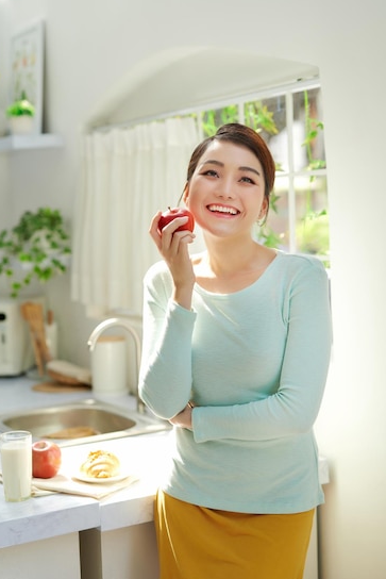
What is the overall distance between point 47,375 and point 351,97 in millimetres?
2065

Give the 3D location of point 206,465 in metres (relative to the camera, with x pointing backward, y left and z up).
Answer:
(-1.84, -0.03, -0.39)

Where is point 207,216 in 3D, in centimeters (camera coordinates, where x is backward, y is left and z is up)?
(-182, -3, 16)

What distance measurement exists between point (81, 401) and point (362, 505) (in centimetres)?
131

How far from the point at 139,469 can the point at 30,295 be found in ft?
6.19

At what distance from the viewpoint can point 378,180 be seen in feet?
6.65

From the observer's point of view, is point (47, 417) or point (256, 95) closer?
point (256, 95)

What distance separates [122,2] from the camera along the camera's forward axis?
3.04m

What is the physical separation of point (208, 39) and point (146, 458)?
129 cm

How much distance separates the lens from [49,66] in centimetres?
364

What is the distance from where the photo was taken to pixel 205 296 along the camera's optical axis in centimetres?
187

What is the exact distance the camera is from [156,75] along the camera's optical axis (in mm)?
3074

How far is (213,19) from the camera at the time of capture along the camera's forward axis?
255 cm

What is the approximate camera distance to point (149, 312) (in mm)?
1942

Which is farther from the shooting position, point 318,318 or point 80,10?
point 80,10

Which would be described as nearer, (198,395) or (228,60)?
(198,395)

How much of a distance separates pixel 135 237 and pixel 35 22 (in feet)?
4.19

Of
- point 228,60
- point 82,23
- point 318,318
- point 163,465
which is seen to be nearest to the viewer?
point 318,318

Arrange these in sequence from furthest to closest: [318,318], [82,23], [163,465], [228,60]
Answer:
[82,23] → [228,60] → [163,465] → [318,318]

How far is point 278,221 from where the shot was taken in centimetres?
266

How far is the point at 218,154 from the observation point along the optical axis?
71.7 inches

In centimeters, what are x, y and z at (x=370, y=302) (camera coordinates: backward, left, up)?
(-207, -44, -3)

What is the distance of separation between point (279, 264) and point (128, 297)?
1397 millimetres
